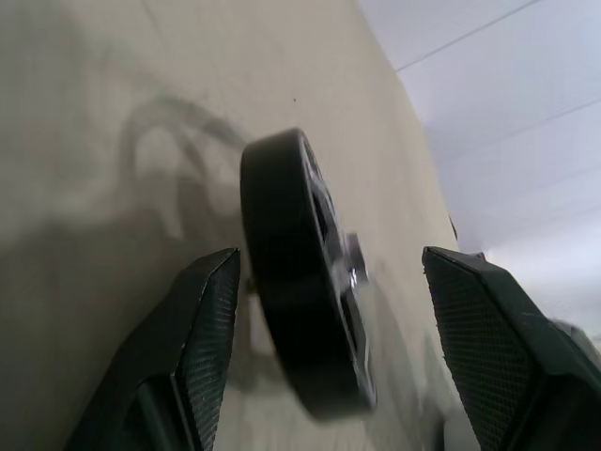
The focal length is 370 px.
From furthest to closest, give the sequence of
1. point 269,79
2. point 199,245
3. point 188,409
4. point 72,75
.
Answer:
point 269,79, point 199,245, point 72,75, point 188,409

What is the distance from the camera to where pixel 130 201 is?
89 mm

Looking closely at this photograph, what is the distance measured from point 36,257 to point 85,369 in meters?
0.023

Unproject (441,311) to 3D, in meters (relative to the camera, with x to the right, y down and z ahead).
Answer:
(0.036, 0.021, 0.094)

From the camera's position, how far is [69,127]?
81mm

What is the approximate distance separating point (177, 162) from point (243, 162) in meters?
0.025

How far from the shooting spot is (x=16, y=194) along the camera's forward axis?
0.224 feet

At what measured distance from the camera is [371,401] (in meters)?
0.092

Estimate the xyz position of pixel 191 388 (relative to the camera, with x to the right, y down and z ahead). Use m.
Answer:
(-0.019, 0.028, 0.064)

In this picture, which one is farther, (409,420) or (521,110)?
(521,110)

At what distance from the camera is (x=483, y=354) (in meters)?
0.072

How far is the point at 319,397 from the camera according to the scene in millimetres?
85

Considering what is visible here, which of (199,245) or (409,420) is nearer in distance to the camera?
(199,245)

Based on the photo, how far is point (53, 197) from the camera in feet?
0.242

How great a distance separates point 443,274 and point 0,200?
95 mm

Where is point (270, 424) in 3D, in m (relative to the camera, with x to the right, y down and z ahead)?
(-0.008, 0.056, 0.106)

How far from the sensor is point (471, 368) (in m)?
0.076

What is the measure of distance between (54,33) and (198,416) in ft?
0.292

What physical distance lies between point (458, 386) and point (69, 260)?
8.8 cm

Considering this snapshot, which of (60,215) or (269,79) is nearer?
(60,215)

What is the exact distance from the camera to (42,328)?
0.215 ft

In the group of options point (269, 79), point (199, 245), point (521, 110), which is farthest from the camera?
point (521, 110)

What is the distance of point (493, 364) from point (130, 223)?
0.273ft
